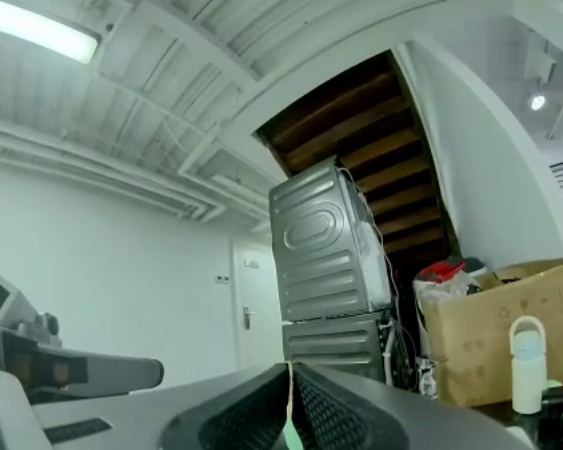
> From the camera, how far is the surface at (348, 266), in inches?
around 33.7 inches
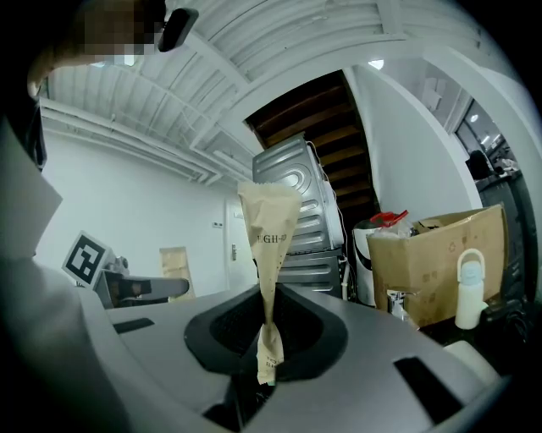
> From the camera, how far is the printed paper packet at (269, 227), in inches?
around 3.4 inches
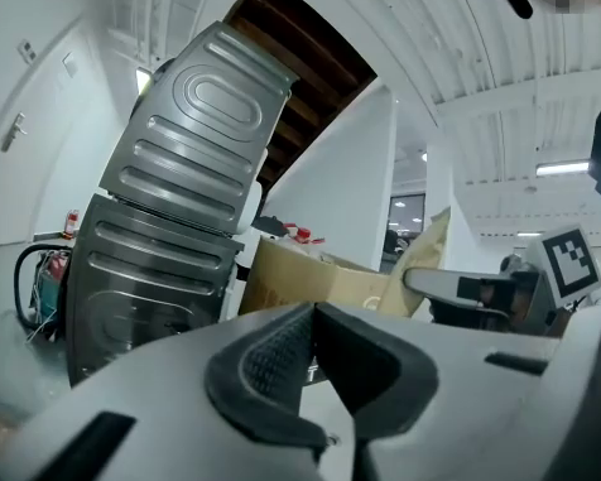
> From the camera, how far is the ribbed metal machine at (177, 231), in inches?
around 21.8 inches
